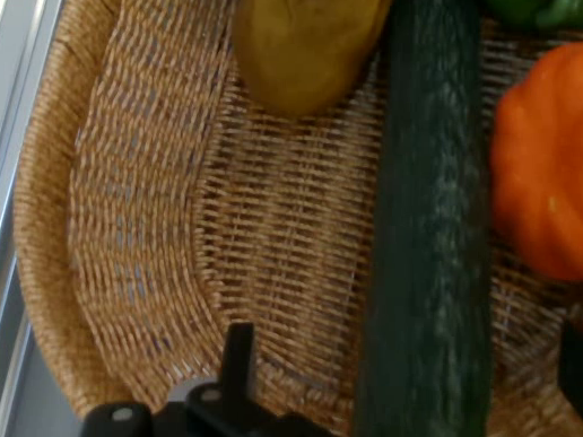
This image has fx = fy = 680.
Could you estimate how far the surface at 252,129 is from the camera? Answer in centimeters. About 32.1 cm from the camera.
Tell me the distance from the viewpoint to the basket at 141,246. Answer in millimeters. The depth is 307 mm.
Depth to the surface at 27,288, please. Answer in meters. It's about 0.255 m away.
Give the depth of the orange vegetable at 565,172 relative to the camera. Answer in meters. It's about 0.220 m away.
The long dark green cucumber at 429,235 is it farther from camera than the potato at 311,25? no
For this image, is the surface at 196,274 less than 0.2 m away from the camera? no
